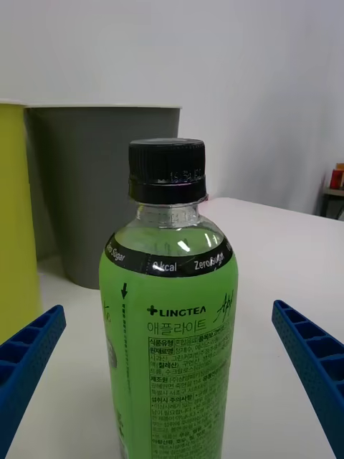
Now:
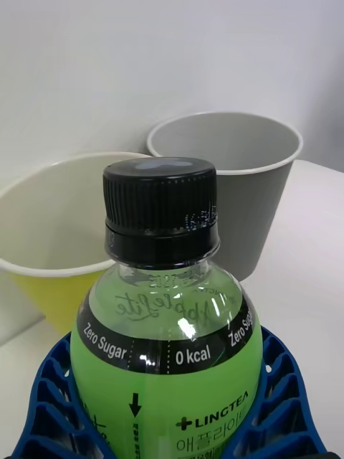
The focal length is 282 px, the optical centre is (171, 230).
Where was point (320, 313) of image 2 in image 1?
hidden
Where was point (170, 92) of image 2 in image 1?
[62, 76]
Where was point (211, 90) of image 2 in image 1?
[113, 91]
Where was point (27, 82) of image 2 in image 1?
out of view
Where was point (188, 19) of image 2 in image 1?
[79, 13]
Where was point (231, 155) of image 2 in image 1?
hidden
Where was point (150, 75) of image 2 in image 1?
[34, 50]
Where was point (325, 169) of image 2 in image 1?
[252, 203]
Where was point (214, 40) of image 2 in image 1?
[112, 44]
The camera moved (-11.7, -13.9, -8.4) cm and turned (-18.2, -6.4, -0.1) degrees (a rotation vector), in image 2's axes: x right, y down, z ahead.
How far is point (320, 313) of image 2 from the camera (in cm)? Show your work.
Same point in image 1: hidden, so can't triangulate
Depth by eye ≈ 42.5 cm
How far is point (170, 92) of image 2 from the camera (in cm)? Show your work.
Same point in image 1: (62, 76)
Lens distortion: small
Corrected for the turn = (62, 76) rotated by (18.2, 6.4, 0.1) degrees = (73, -60)
Parallax in y = -60 - 92 = -152 px
Pixels from centre = -60 - 230 = -290 px
Depth = (focal length * move down - pixels from centre * move ahead) / parallax = (282 * (-13.9) - (-290) * (-8.4)) / (-152) = (-3919.8 - 2436) / (-152) = -6355.8 / (-152) = 41.8 cm
